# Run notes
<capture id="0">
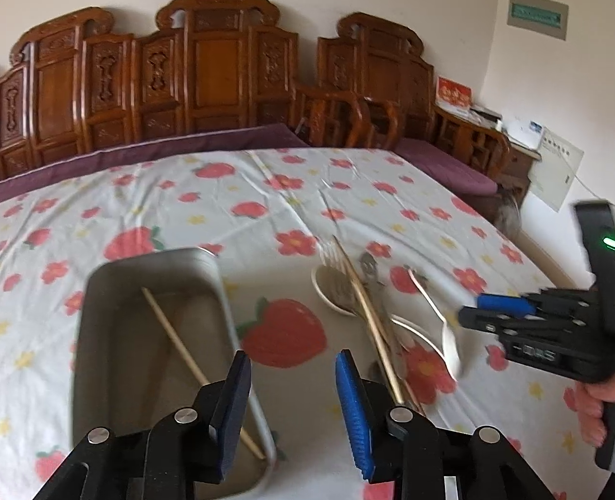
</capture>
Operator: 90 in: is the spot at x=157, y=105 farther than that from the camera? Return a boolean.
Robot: False
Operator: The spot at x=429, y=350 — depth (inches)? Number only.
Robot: 10.4
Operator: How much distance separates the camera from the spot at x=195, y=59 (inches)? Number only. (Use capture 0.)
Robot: 38.5
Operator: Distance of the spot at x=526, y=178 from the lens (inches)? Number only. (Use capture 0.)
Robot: 55.9
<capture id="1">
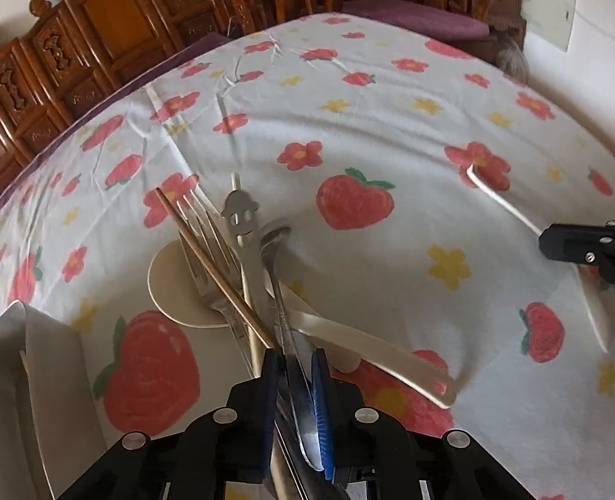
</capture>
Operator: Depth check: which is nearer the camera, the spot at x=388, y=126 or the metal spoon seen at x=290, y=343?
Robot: metal spoon seen at x=290, y=343
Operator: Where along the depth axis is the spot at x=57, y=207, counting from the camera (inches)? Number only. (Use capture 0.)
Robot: 15.3
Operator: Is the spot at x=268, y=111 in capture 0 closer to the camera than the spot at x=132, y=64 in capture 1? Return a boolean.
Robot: False
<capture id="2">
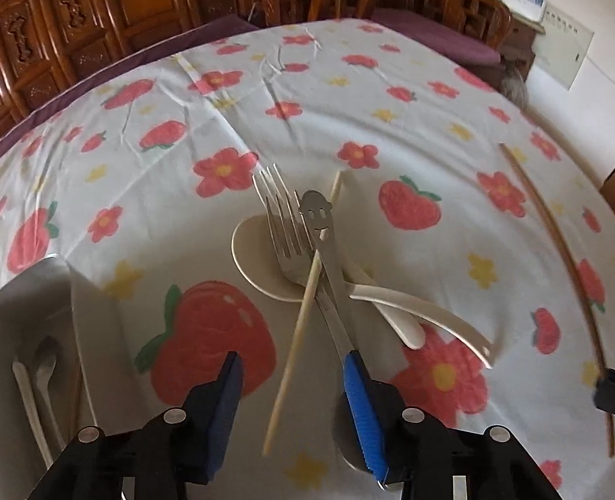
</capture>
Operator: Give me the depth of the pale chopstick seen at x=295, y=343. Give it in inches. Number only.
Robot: 6.1
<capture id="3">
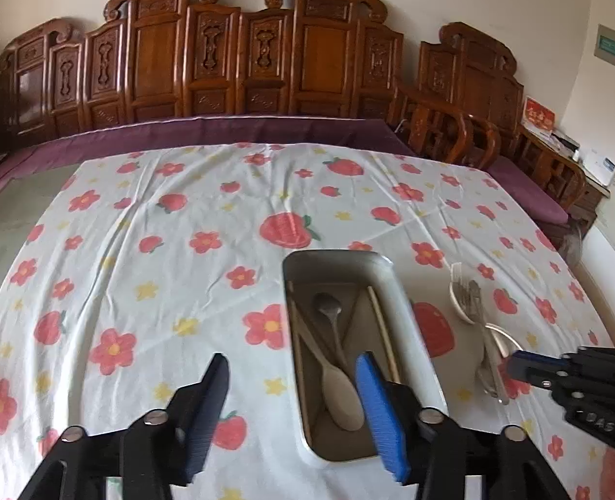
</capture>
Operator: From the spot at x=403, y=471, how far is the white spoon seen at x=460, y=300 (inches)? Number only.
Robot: 12.8
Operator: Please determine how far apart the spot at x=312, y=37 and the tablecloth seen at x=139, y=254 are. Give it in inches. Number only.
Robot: 45.1
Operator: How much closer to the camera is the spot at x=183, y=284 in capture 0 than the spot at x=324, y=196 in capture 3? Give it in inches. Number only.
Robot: 8.8
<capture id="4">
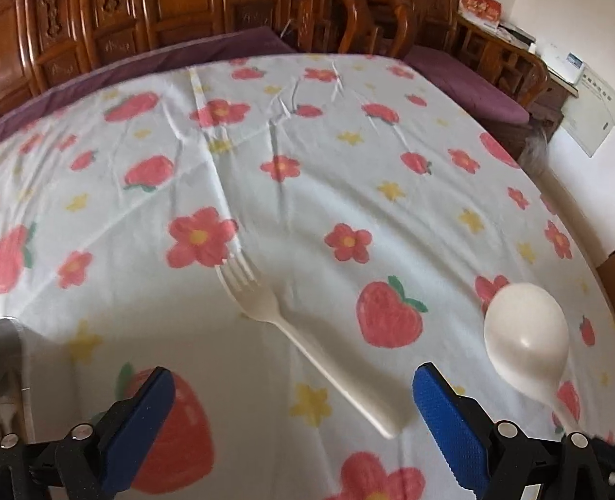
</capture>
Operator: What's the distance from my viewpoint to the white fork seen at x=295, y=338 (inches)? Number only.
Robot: 6.9
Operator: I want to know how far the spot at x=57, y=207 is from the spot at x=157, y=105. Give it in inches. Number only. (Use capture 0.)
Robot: 31.6
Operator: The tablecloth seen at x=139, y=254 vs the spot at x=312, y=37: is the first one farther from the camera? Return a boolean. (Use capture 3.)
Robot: False
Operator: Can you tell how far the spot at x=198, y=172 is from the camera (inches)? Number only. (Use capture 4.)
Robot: 9.7
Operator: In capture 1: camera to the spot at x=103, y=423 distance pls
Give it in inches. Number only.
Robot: 5.1
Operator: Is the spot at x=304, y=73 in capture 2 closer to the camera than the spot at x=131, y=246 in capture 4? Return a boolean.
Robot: False
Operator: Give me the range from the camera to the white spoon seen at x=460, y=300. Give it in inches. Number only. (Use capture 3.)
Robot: 13.3
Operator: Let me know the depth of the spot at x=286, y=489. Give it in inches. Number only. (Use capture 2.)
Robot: 4.6
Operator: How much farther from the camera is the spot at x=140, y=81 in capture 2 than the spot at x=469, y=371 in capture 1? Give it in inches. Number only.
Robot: 8.6
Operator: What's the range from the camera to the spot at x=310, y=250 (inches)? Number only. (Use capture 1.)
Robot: 6.8
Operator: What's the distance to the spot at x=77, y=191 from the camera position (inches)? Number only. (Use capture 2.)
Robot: 8.9
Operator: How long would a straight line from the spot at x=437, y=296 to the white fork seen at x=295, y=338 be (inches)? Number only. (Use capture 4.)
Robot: 4.3
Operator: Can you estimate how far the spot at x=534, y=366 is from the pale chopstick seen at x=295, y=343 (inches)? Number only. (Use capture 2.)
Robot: 6.5
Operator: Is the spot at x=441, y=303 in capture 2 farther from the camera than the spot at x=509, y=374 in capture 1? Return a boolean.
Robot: True
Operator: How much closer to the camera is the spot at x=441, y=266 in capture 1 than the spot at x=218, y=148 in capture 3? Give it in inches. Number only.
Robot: 17.4
